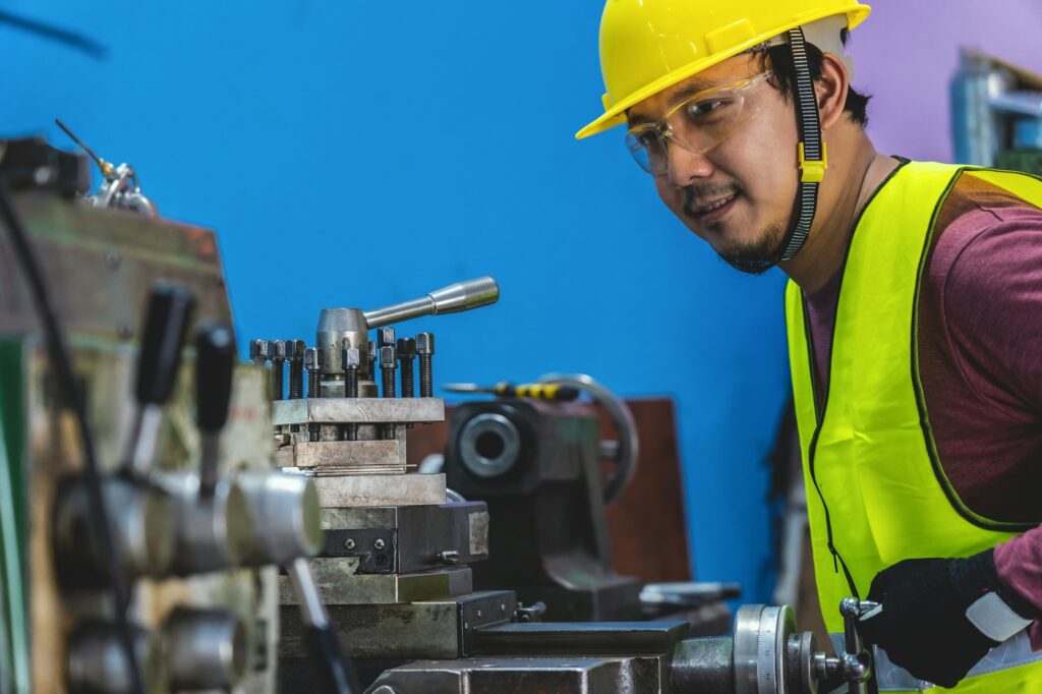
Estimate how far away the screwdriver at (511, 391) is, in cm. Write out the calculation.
Edge pixels: (444, 390), (579, 391)
Actual span across the line of sight ~ 14.9 cm
Span in pixels = sqrt((579 - 444)**2 + (391 - 390)**2) = 135 px
Focal length ~ 2450 px
Distance = focal length * actual span / span in pixels = 2450 * 14.9 / 135 = 270.4 cm
